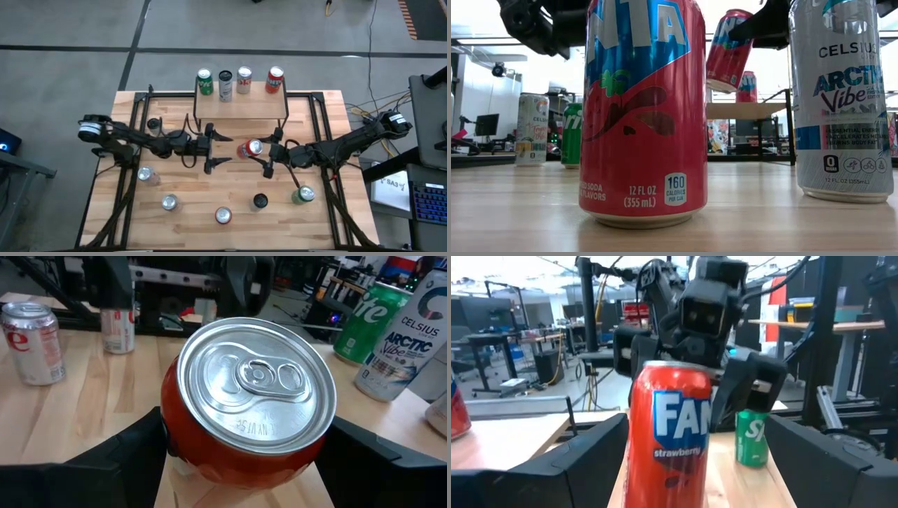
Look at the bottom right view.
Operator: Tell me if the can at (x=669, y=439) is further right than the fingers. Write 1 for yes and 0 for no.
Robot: 0
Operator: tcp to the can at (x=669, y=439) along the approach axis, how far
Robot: 3.4 centimeters
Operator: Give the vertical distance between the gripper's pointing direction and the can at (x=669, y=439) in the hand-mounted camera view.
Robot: Down 3.2 centimeters
